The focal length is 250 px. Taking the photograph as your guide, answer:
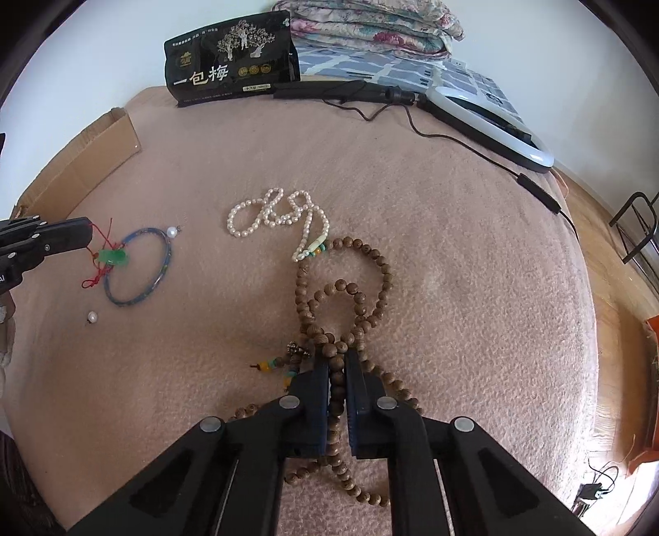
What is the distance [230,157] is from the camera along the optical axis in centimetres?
21.9

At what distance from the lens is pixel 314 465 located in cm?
10.1

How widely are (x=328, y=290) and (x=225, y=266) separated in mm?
70

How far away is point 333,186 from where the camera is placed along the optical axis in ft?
0.643

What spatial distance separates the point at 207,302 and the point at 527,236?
0.273 metres

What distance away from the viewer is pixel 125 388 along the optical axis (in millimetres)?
113

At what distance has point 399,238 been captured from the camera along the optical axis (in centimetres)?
17.2

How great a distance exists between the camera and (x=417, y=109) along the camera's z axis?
0.992 ft

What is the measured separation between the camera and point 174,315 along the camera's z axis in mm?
139

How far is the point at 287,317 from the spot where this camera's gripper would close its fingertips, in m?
0.035

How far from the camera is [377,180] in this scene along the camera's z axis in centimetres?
20.3

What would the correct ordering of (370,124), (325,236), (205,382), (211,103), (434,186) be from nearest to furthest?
1. (205,382)
2. (325,236)
3. (434,186)
4. (370,124)
5. (211,103)

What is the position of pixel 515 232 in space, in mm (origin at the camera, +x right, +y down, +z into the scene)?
(169, -49, 185)

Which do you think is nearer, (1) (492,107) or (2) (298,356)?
(2) (298,356)

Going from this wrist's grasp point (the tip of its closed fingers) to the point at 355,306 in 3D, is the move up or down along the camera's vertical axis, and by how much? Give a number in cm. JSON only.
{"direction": "up", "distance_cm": 2.5}

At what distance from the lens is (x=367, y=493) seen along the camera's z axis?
0.315 feet

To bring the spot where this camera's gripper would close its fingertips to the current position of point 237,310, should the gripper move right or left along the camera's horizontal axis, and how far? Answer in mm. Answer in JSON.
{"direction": "left", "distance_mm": 57}

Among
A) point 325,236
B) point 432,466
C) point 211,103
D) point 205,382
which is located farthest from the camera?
point 211,103

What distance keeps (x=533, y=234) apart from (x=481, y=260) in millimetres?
94

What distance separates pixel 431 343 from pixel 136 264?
218mm

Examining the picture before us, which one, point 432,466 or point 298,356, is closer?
point 432,466

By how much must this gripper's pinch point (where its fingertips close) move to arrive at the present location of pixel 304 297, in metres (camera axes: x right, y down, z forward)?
(-0.016, -0.030, 0.013)

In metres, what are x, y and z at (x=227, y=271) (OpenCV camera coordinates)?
(-0.067, -0.009, 0.155)

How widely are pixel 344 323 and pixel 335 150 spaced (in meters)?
0.177

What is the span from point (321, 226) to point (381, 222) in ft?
0.143

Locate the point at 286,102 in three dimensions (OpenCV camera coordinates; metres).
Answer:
(-0.066, -0.267, 0.294)

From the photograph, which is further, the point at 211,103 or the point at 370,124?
the point at 211,103
